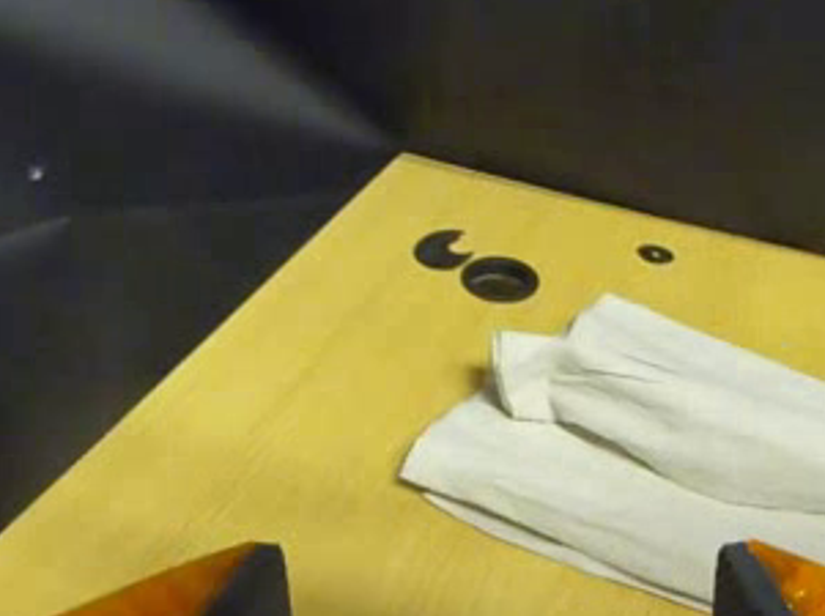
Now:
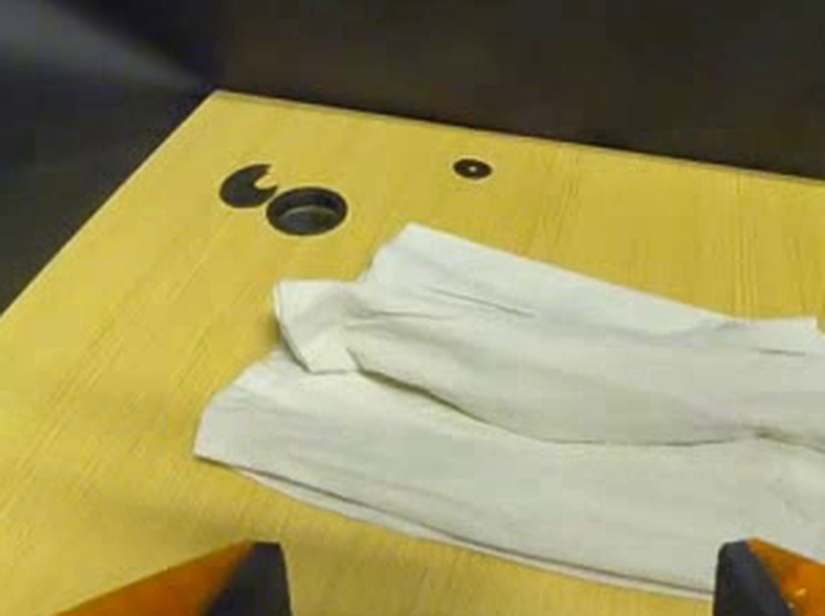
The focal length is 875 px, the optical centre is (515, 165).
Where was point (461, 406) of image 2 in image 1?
[655, 475]
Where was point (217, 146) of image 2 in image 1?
[409, 208]
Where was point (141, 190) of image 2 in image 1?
[334, 242]
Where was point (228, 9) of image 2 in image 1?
[432, 75]
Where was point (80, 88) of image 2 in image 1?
[272, 135]
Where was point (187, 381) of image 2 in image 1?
[387, 429]
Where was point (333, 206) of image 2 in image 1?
[523, 277]
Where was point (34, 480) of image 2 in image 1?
[228, 510]
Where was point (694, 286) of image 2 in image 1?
out of view
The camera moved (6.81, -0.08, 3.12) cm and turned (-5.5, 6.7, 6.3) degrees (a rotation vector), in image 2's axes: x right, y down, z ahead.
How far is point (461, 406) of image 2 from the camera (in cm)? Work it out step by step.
Match in image 1: (655, 475)
Lens distortion: too large to triangulate
Depth ≈ 43.5 cm
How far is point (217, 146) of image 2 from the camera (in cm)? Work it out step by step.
Match in image 1: (409, 208)
Lens distortion: too large to triangulate
Depth ≈ 66.6 cm
